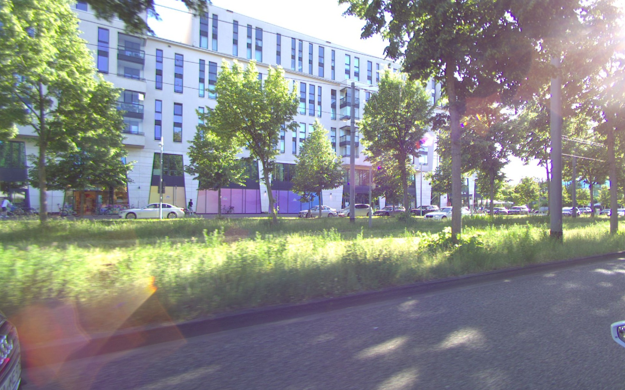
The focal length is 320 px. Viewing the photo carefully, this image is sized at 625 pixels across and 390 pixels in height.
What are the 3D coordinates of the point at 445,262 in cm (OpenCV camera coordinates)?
(273, 133, 656)

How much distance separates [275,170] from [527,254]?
486 inches

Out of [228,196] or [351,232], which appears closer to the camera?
[351,232]

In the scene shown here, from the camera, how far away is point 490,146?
88.2ft

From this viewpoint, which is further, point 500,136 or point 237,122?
point 500,136

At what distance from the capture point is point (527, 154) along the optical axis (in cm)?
3140

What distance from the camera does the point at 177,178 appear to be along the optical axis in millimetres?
38529

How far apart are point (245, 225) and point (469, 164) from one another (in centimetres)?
2017

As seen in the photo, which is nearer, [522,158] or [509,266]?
[509,266]

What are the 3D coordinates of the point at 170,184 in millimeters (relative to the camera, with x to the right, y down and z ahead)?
(-16777, -1214, 38049)

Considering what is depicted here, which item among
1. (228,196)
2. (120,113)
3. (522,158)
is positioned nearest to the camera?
(120,113)

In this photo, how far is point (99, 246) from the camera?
8999 mm

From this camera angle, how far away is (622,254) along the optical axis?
31.1 ft

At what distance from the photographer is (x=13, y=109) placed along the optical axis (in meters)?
11.7

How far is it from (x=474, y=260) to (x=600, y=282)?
87.7 inches

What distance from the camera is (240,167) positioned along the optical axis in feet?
94.9

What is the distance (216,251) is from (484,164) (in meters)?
29.3

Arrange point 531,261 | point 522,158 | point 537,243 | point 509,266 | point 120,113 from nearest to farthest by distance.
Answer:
point 509,266 < point 531,261 < point 537,243 < point 120,113 < point 522,158

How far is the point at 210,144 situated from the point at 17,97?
12.9 m

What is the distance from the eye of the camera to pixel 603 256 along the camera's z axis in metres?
8.95

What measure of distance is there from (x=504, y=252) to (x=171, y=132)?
38.0m

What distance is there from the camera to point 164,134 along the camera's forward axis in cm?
3767

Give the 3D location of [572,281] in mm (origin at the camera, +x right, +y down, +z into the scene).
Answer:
(5055, 1618, 6194)
